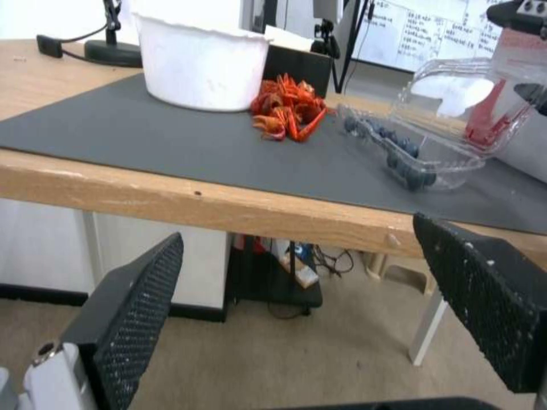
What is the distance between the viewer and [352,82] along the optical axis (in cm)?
268.5

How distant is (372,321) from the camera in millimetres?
1323

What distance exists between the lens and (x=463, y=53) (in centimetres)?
241.5

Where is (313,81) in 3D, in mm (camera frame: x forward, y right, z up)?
(699, 101, 236)

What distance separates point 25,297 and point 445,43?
10.246 ft

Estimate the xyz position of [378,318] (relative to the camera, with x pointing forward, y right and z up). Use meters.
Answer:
(1.343, 0.510, -0.411)

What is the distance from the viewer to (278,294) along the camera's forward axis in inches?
49.21

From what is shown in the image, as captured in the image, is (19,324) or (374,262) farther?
(374,262)

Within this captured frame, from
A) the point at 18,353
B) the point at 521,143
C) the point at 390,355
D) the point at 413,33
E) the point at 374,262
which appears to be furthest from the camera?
the point at 413,33

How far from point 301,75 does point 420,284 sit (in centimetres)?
134.7

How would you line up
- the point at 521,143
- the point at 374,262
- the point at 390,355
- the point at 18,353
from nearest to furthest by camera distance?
the point at 521,143 < the point at 18,353 < the point at 390,355 < the point at 374,262

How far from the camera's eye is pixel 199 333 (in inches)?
44.14

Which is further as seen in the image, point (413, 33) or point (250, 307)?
point (413, 33)

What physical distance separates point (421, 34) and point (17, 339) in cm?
300.3

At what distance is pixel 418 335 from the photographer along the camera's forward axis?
1.151 meters

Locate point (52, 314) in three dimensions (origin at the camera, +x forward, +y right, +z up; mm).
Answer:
(1095, -887, -325)

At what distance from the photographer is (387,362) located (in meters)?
1.159

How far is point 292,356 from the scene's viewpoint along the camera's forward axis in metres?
1.109

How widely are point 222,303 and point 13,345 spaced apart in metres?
0.743

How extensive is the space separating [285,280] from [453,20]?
2.302 m

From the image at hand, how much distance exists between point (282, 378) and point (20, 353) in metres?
0.931

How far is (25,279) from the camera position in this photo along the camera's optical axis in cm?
111.7

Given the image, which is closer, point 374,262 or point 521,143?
point 521,143
